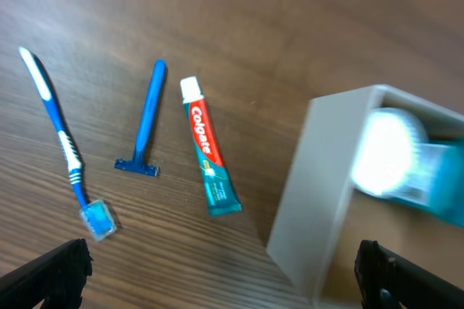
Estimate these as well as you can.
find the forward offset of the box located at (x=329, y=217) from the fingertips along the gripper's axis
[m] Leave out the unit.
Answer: 0.11
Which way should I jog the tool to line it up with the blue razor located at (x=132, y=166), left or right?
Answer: left
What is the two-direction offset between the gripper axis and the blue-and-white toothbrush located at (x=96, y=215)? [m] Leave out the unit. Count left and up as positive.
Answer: (0.12, -0.10)
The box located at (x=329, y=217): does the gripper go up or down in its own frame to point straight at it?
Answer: down
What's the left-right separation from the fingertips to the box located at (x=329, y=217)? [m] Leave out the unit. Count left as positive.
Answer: -0.09
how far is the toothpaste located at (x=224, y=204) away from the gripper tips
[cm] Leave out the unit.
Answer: 20
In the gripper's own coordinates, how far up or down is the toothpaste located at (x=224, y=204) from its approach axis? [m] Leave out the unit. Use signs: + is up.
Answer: -0.10
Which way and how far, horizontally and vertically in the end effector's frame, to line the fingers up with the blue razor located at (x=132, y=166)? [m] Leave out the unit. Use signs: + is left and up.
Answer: (0.09, -0.06)
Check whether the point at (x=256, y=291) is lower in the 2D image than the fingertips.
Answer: yes
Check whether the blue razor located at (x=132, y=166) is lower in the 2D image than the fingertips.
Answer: no
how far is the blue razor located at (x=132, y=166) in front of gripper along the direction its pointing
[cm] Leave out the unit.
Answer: 17
